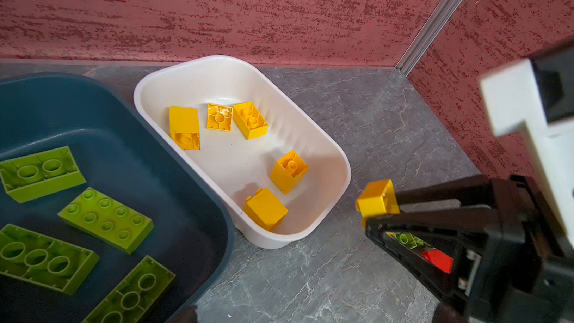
Prompt: In camera depth, does carrying the lime square brick at [93, 212] to the white tub at [232, 162] take it farther from the lens or closer to the lens? Return JSON.
Response: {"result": "farther"}

Prompt: To be placed on the lime square brick at [93, 212], does the white tub at [232, 162] have to go down or up in the frame? Return JSON.
Response: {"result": "down"}

Prompt: Answer right or left: where is the white tub at [232, 162] relative to the lime square brick at [93, 212] in the photo? Return JSON.
Response: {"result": "right"}

